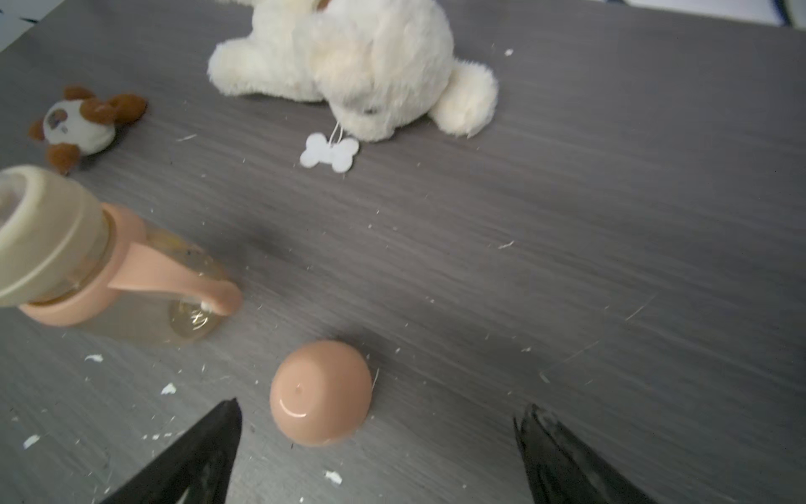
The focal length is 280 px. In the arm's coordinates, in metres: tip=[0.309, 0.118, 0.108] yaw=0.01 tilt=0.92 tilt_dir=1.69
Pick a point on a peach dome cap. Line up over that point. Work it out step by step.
Peach dome cap: at (321, 393)
Going straight down, the gripper lands at: (411, 407)
Gap right in the picture ≈ -0.045 m
Gap up in the picture ≈ 0.006 m
Picture right, in the arm's axes = (cos(yaw), sin(yaw)) = (cos(0.01), sin(0.01)) = (1.000, 0.010)
Picture up, in the arm's axes = (-sin(yaw), cos(yaw)) = (-0.010, 1.000)
Move = gap right × picture right + gap up × picture up = -0.045 × (1.000, 0.010) + 0.006 × (-0.010, 1.000) = (-0.045, 0.006) m
Goal = tip + move = (0.309, 0.118) + (-0.045, 0.006) = (0.264, 0.124) m
Distance to move = √((-0.045)² + 0.006²) = 0.045 m
Lined up already (within 0.02 m)? 0.045 ≥ 0.02, so no
